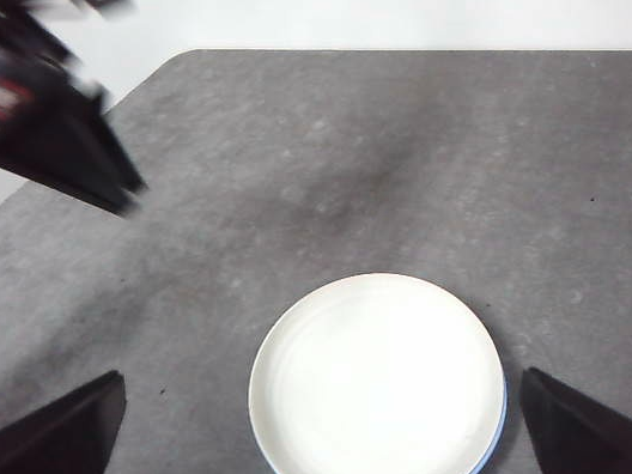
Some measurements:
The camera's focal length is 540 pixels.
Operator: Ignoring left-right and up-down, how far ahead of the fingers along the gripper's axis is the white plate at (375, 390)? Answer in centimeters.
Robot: About 27.7 cm
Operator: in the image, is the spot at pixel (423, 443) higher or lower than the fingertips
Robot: Lower
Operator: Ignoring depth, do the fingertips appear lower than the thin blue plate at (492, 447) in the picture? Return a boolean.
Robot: False
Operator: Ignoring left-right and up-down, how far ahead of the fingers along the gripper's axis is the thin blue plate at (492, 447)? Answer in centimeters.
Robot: About 20.6 cm
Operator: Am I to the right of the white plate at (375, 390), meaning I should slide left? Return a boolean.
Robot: False
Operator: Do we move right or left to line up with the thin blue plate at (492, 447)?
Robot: Right
